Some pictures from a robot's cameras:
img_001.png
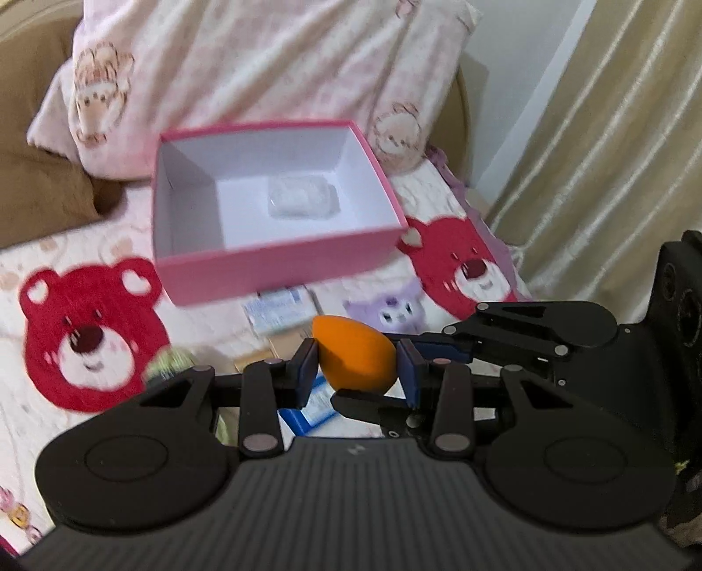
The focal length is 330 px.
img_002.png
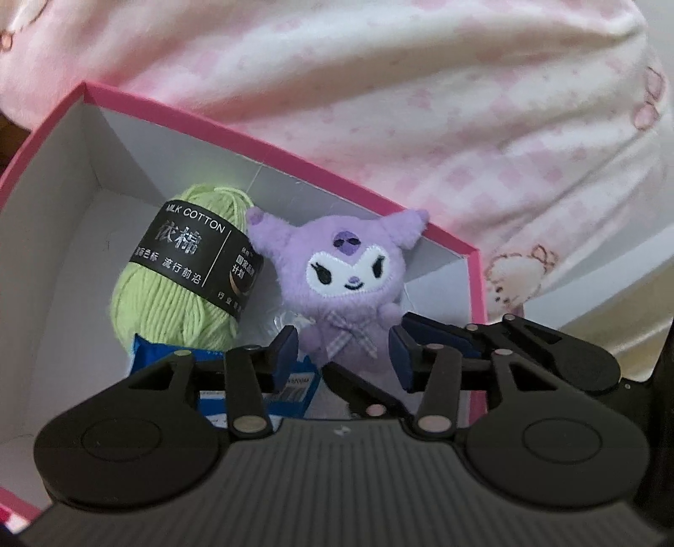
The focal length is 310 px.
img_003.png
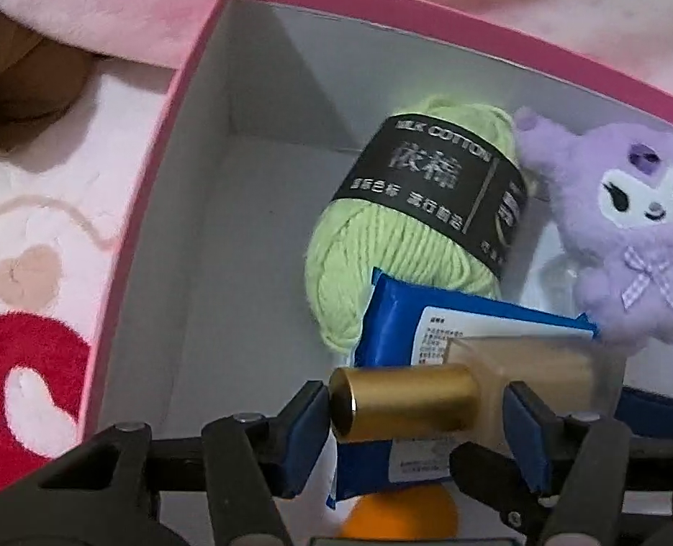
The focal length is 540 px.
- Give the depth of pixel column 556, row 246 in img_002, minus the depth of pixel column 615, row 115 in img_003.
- 48 millimeters
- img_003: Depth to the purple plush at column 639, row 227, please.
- Approximately 189 millimeters
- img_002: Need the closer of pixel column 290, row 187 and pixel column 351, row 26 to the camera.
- Pixel column 351, row 26
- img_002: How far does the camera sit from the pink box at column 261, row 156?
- Approximately 155 millimeters
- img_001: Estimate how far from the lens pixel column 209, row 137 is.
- Approximately 383 millimeters
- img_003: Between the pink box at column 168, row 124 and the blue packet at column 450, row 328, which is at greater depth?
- The blue packet
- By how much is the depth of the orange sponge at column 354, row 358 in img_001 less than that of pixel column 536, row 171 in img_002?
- 46 millimeters
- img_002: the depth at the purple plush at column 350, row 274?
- Approximately 170 millimeters
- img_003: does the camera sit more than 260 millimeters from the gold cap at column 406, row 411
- No
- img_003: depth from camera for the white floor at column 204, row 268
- Approximately 232 millimeters
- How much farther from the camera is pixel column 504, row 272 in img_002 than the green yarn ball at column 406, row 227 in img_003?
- 81 millimeters
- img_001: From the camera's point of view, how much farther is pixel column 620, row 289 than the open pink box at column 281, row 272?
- Approximately 213 millimeters
